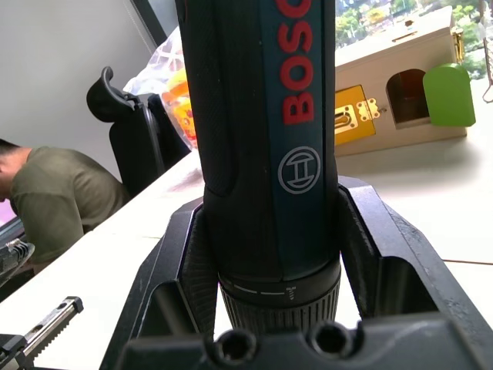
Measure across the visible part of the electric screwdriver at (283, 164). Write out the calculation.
True size ≈ 3.2 cm
Edge pixels: (201, 166), (334, 163)
Apparent size = √((334 - 201)² + (166 - 163)²) = 133 px
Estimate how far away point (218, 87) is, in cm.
6.2
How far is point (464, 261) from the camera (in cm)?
21.5
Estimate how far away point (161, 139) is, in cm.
83.9
